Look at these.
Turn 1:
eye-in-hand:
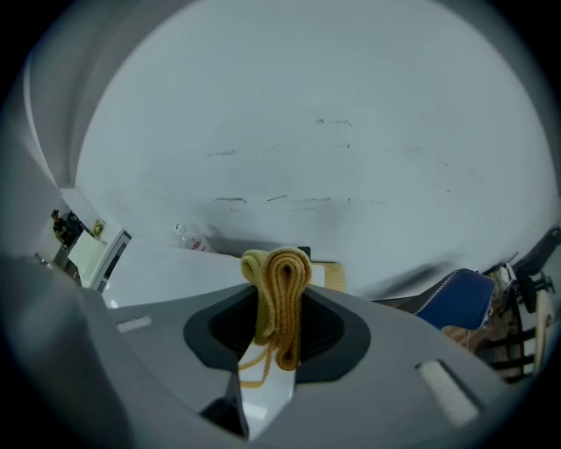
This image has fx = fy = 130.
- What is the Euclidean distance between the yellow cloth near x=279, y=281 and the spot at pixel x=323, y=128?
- 18 cm
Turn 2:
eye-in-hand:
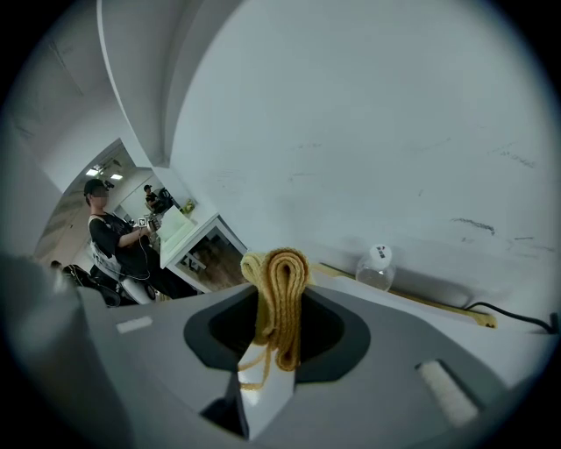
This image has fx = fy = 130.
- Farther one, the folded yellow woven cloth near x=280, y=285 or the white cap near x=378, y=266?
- The white cap
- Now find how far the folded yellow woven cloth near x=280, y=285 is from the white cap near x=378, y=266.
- 15 cm
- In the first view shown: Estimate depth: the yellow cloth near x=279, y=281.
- 8 cm
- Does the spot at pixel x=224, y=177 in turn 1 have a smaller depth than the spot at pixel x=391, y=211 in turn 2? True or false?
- False
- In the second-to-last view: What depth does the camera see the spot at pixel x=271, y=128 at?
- 16 cm
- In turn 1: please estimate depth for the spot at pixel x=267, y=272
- 8 cm
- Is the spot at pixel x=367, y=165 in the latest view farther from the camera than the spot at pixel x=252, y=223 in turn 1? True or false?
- False
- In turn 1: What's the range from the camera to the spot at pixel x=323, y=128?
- 15 cm
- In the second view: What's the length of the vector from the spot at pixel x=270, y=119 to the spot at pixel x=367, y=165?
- 17 cm
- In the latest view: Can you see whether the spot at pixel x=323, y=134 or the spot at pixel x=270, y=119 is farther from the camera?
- The spot at pixel x=270, y=119
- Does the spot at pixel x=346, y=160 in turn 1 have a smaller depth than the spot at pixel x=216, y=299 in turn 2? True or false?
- False
